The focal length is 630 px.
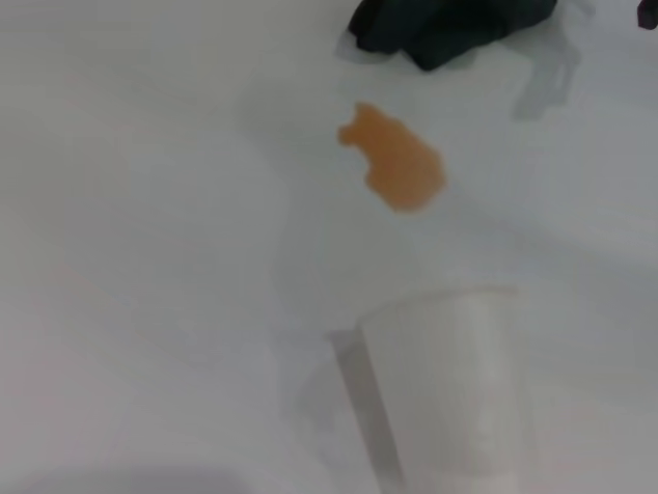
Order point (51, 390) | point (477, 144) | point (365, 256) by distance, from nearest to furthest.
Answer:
point (51, 390) → point (365, 256) → point (477, 144)

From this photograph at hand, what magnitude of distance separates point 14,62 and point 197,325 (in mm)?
195

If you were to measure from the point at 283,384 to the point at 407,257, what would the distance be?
95 millimetres

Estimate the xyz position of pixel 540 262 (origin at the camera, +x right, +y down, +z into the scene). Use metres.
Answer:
(0.114, 0.008, 0.345)

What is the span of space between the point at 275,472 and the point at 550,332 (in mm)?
155

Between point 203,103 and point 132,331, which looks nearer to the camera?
point 132,331

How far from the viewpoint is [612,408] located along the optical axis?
1.025 ft

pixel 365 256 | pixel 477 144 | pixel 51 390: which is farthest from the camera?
pixel 477 144

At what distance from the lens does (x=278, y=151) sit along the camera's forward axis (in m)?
0.359

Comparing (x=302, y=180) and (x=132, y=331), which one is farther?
(x=302, y=180)

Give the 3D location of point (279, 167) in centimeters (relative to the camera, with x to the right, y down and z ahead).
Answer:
(-2.8, -4.5, 35.5)

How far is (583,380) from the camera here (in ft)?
1.041

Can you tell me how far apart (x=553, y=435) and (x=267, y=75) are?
9.99 inches

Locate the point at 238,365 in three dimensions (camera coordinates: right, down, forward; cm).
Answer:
(-4.3, 5.7, 30.1)

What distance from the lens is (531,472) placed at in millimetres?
294

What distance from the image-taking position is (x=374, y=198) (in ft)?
1.154

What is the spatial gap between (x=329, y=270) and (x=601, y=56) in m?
0.243

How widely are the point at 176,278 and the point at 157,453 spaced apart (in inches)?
3.31

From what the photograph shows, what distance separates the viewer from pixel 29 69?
366mm

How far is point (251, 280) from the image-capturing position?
1.057 feet

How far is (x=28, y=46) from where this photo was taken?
0.372 m

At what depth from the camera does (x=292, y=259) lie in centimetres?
33.0

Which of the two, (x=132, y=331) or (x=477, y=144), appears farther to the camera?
(x=477, y=144)
